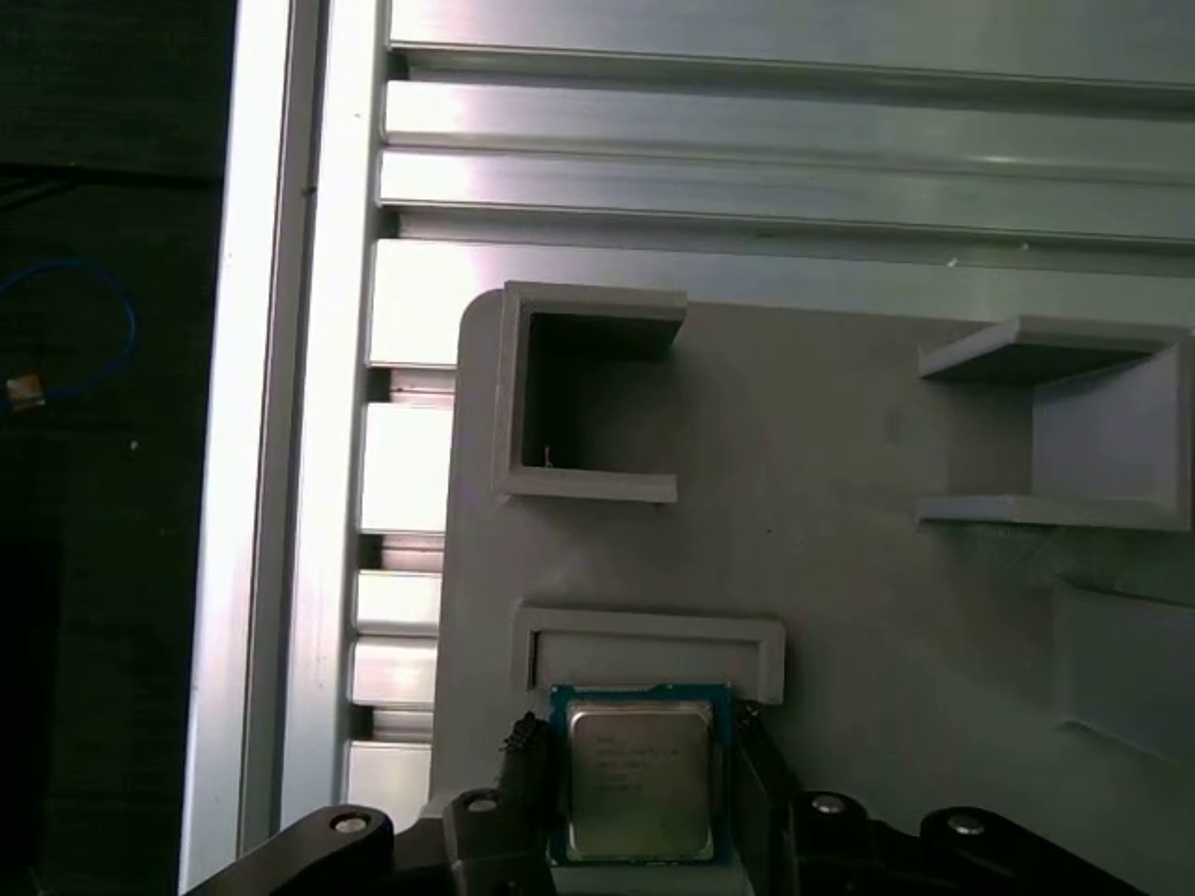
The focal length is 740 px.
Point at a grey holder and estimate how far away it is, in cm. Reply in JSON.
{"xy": [1076, 406], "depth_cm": 15.8}
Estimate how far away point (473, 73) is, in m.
0.186
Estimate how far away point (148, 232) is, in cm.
105.7
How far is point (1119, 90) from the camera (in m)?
0.187
